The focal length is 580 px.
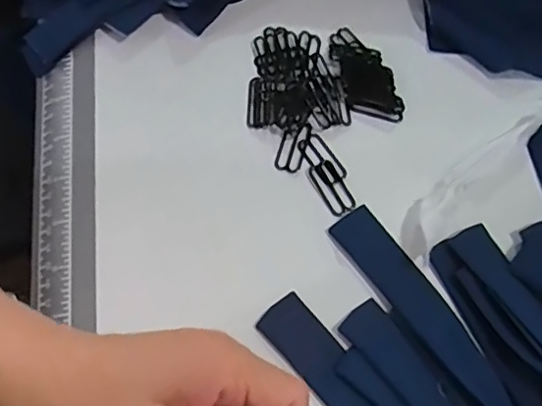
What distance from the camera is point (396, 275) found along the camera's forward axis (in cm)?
31.2

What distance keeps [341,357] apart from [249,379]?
8.9 cm

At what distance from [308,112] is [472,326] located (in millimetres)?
149

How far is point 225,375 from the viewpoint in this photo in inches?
8.58

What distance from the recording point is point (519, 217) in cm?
32.8

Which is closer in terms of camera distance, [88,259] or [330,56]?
[88,259]

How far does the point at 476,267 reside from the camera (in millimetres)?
315

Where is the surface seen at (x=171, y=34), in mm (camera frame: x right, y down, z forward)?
(-61, -103, 354)

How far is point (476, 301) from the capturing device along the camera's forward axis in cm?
30.5

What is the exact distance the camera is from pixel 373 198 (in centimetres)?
32.7

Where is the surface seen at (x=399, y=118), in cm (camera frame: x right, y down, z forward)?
(7.7, -5.1, 34.6)

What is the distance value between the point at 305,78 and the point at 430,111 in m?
0.08

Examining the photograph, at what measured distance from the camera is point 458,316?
11.90 inches

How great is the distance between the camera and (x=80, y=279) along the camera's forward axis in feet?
1.00

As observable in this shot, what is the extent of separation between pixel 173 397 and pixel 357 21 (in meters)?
0.26

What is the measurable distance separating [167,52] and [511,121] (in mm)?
211

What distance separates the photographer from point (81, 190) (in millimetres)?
318

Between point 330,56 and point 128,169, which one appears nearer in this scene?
point 128,169

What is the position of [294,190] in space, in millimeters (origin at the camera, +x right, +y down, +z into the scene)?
(13, -7, 328)

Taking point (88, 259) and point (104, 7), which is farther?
point (104, 7)
